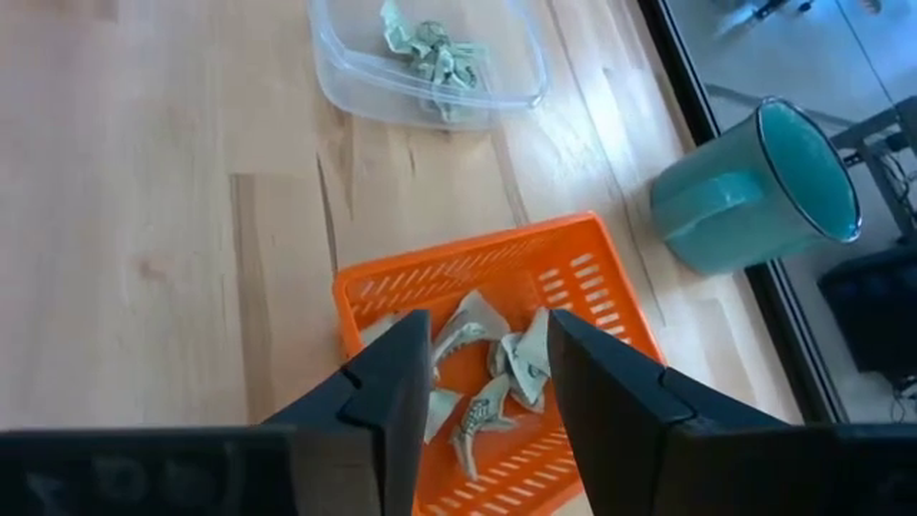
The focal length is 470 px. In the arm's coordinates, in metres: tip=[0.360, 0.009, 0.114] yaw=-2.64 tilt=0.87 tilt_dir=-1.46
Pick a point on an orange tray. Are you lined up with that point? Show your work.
Orange tray: at (575, 265)
Going straight down, the gripper lands at: (362, 400)
Offset right in the image: about 0.106 m
Offset up in the image: about 0.075 m
Image right, in the arm's axes = (cos(yaw), sin(yaw)) = (cos(-2.64), sin(-2.64)) = (-0.877, -0.481)
Image up, in the arm's axes = (-sin(yaw), cos(yaw)) = (0.481, -0.877)
Move = offset right * image right + offset up * image up = 0.106 * (-0.877, -0.481) + 0.075 * (0.481, -0.877) = (-0.057, -0.117) m
Target = tip + move = (0.360, 0.009) + (-0.057, -0.117) = (0.303, -0.108) m
Distance to move = sqrt((-0.057)^2 + (-0.117)^2) = 0.130 m
Lined up (within 0.02 m)? 0.130 >= 0.02, so no
